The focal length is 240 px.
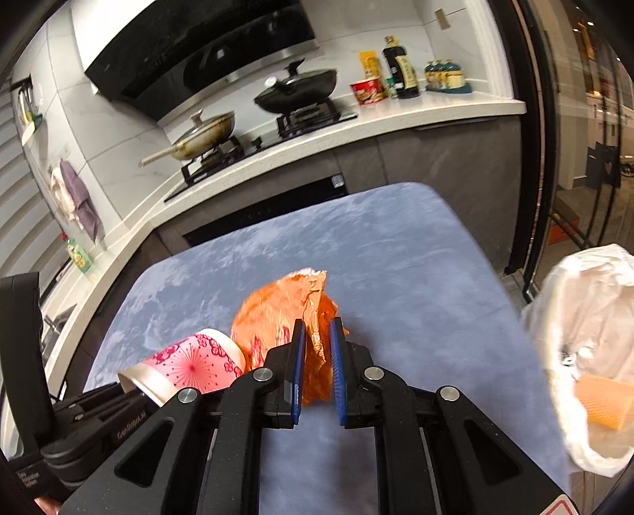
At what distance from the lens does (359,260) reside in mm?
286

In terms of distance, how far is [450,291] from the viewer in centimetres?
21.2

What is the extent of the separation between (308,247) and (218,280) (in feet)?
0.493

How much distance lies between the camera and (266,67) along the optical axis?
838 mm

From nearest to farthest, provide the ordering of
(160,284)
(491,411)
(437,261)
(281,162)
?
1. (491,411)
2. (437,261)
3. (160,284)
4. (281,162)

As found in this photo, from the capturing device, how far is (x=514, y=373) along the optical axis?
132mm

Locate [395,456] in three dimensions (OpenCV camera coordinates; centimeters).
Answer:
(1.7, 4.3, 4.2)

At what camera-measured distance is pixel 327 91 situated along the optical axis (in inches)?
27.71

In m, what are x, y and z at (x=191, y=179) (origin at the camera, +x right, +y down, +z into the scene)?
(-0.508, -0.349, 0.849)

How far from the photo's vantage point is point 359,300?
0.244 m

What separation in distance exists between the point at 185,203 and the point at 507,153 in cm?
105.6

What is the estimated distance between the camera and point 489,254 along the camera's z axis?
0.829 m

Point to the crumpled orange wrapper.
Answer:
(277, 317)

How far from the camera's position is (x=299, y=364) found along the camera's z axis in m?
0.081

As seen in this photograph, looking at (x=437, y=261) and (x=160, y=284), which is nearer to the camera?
(x=437, y=261)

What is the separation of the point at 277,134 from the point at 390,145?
1.609 feet

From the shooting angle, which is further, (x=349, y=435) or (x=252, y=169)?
(x=252, y=169)

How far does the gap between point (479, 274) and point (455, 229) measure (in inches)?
3.04
